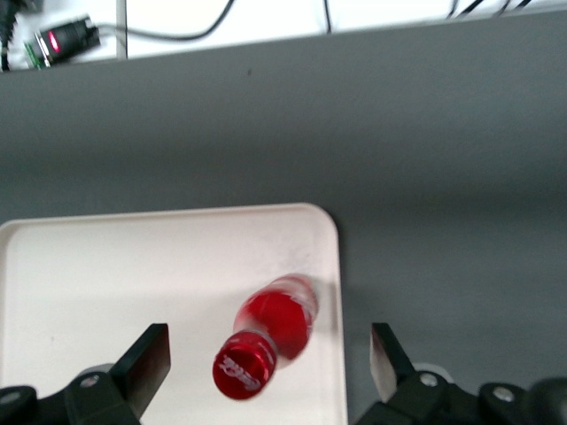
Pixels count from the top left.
- Where in the image can you see a bottle?
- <267, 363>
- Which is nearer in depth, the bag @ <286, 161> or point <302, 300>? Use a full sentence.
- I can't spot any bag.
